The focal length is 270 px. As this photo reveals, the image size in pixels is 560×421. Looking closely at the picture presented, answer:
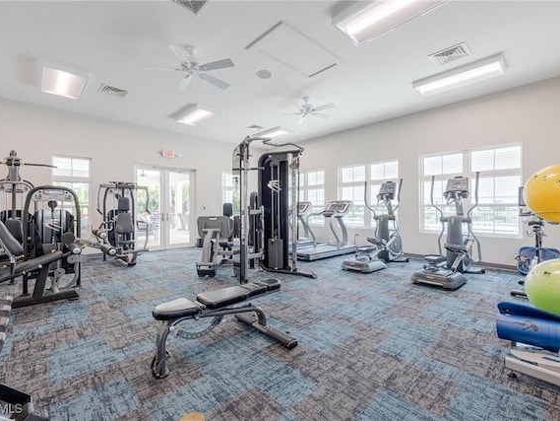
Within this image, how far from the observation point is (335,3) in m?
3.00

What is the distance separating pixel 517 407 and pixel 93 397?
267cm

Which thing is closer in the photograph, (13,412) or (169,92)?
(13,412)

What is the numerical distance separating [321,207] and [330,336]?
6.53m

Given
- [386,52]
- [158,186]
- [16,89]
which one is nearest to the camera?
[386,52]

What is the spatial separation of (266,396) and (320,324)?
3.98 feet

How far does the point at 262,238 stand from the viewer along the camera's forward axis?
5181mm

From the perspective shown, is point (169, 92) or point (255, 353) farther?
point (169, 92)

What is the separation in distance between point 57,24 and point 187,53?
1518 millimetres

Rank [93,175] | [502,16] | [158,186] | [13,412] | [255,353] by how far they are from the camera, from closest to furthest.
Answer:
[13,412] < [255,353] < [502,16] < [93,175] < [158,186]

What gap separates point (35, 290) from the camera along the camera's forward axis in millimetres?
3289

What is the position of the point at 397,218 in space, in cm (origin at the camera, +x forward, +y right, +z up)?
(698, 297, -20)

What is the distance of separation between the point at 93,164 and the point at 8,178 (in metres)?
2.47

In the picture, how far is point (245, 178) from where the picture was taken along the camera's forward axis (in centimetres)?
440

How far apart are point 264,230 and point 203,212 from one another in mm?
4031

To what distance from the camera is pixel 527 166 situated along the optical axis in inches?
207

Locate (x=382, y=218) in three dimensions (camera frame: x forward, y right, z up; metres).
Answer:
(6.06, 2.26, -0.17)

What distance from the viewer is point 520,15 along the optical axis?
10.8 feet

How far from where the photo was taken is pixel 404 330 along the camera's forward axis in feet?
9.01

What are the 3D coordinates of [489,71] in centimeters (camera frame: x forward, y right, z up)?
(452, 340, 226)

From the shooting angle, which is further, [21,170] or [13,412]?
[21,170]

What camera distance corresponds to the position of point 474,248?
5815 millimetres

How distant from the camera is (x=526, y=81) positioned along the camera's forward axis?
16.5ft
